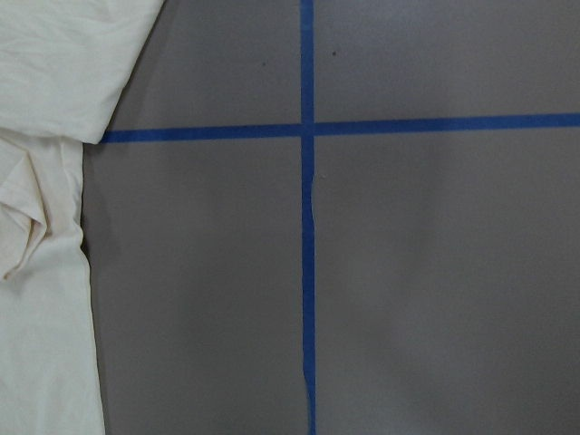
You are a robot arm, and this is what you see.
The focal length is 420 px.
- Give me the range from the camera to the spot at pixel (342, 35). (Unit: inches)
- 12.5 in.
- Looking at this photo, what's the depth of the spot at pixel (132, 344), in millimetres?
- 346 mm.
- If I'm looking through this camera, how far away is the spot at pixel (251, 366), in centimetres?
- 33.6 cm.
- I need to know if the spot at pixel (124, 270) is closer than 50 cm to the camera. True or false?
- True.
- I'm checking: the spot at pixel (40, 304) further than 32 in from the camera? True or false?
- False.
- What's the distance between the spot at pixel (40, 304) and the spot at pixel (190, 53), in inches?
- 9.5 in.
